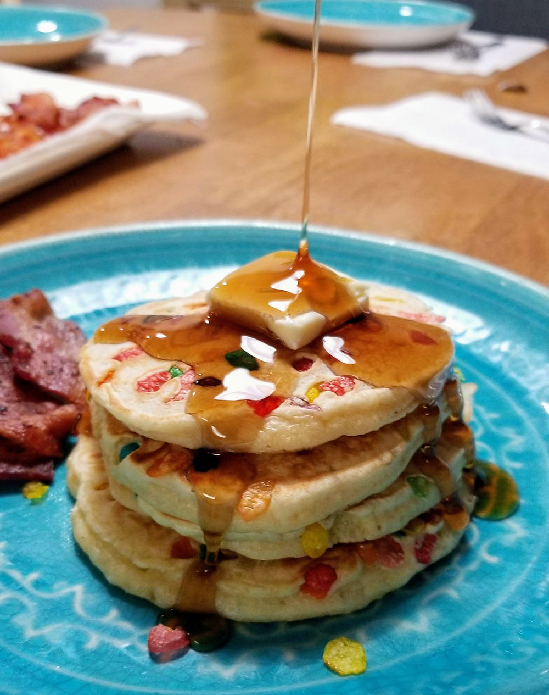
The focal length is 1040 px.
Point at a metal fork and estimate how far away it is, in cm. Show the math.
Pixel: (472, 48)
Opposite edges: (452, 52), (502, 42)
Apparent span = √((502 − 452)² + (52 − 42)²) = 51 px
Actual span ≈ 4.7 cm
Depth = focal length × actual span / apparent span = 1040 × 4.7 / 51 = 95.8 cm
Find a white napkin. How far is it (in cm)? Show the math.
Pixel: (136, 46)
Opposite edges: (89, 50), (202, 42)
Apparent span = √((202 − 89)² + (50 − 42)²) = 113 px
Actual span ≈ 10.2 cm
Depth = focal length × actual span / apparent span = 1040 × 10.2 / 113 = 93.9 cm
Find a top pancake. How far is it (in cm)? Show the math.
Pixel: (267, 430)
Opposite edges: (89, 388), (441, 385)
Apparent span = √((441 − 89)² + (388 − 385)²) = 352 px
Actual span ≈ 10.8 cm
Depth = focal length × actual span / apparent span = 1040 × 10.8 / 352 = 31.9 cm
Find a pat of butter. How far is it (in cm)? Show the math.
Pixel: (287, 298)
Opposite edges: (209, 294), (367, 302)
Apparent span = √((367 − 209)² + (302 − 294)²) = 158 px
Actual span ≈ 5.0 cm
Depth = focal length × actual span / apparent span = 1040 × 5.0 / 158 = 32.9 cm
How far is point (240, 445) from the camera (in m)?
0.307
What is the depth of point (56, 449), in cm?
36.6
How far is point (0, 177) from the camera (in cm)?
50.8
